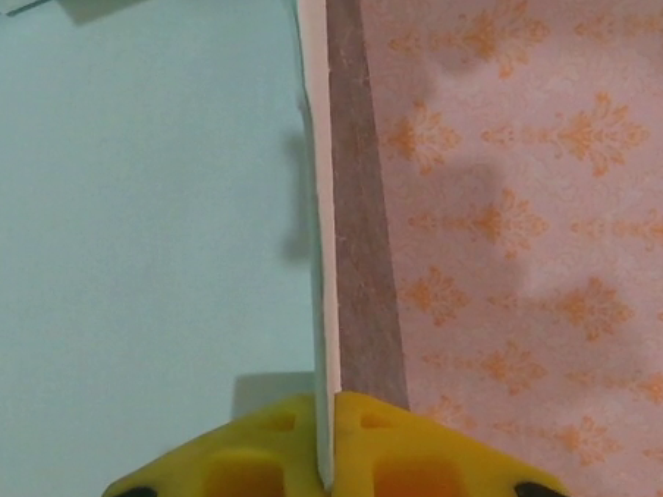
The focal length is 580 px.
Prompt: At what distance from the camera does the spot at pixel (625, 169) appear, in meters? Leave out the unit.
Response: 0.39

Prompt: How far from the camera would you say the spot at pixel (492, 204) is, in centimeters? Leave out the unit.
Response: 44

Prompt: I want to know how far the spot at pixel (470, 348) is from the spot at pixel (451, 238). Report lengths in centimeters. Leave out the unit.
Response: 11

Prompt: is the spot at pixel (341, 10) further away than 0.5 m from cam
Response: no

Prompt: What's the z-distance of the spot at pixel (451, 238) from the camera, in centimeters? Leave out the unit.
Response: 47

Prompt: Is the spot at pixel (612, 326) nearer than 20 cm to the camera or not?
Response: no

